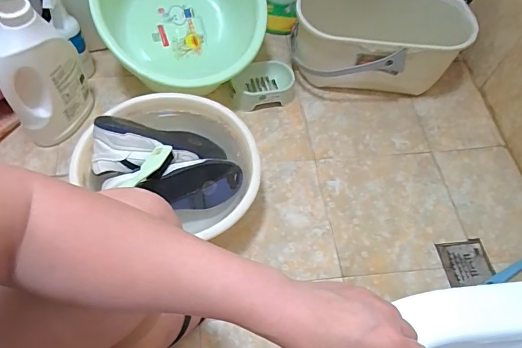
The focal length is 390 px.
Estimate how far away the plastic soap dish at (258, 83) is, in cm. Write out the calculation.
Edge pixels: (230, 83), (295, 83)
True size ≈ 16.6 cm
Size in the image = 295 - 230 = 65 px
Depth = focal length × true size / size in the image = 390 × 16.6 / 65 = 99.6 cm
